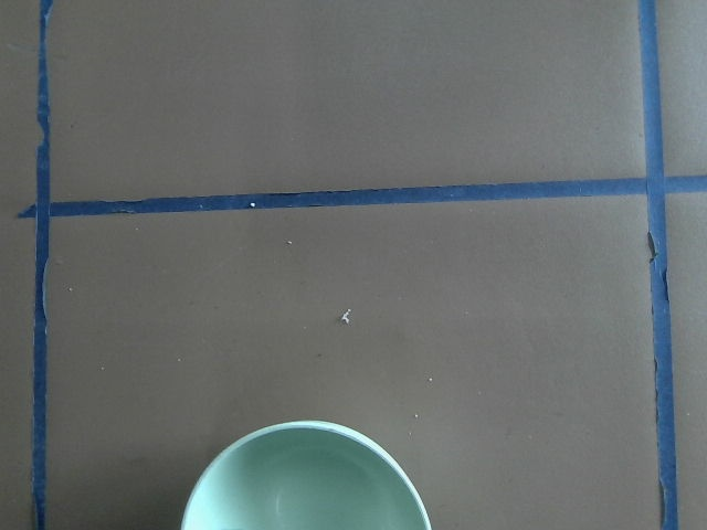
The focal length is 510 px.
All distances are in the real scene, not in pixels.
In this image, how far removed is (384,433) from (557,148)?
20.8 cm

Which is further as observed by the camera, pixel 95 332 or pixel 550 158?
pixel 95 332

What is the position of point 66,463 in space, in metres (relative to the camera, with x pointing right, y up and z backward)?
(-0.193, -0.134, -0.342)

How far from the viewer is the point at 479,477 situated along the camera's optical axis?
0.315 meters

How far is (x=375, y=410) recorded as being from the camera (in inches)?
12.73

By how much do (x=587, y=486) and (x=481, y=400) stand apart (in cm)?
8.1

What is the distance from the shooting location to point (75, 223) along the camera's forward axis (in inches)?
13.66

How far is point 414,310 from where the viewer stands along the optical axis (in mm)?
323

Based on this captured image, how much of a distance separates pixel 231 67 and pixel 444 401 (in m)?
0.257

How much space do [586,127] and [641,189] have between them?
1.99 inches

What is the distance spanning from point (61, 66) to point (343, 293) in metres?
0.250

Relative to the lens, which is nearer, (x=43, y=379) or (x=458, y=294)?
(x=458, y=294)

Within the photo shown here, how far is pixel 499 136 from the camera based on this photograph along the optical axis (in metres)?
0.321

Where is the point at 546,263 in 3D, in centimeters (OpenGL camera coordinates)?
(11.8, 0.0, -31.6)

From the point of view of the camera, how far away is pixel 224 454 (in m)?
0.275

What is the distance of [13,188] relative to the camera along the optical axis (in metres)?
0.352

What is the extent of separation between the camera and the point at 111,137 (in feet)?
1.137

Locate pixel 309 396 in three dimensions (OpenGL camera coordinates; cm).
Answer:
(-2.9, -8.6, -32.8)

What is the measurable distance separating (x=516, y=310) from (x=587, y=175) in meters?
0.094

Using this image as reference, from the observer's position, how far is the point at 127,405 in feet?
1.113
